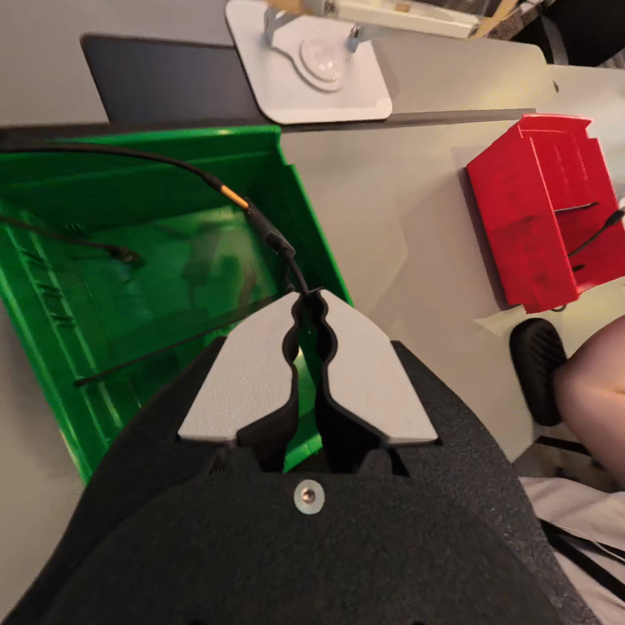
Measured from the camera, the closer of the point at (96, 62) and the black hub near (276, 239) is the black hub near (276, 239).
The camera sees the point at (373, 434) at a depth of 6.4 cm.
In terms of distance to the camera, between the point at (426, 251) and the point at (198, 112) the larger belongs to the point at (426, 251).
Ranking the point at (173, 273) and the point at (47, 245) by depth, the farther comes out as the point at (173, 273).
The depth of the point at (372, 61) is 41.6 cm.
